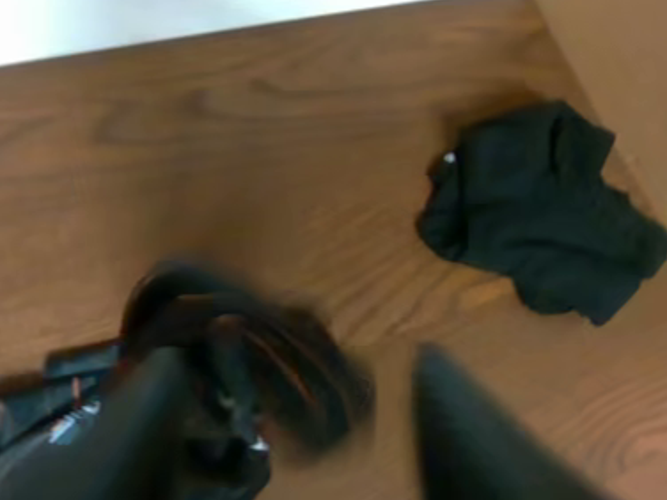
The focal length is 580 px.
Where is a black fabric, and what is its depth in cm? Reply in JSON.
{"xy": [524, 218], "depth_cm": 53.1}
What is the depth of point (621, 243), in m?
0.538
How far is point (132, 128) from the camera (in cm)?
55.1
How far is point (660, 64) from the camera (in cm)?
59.1
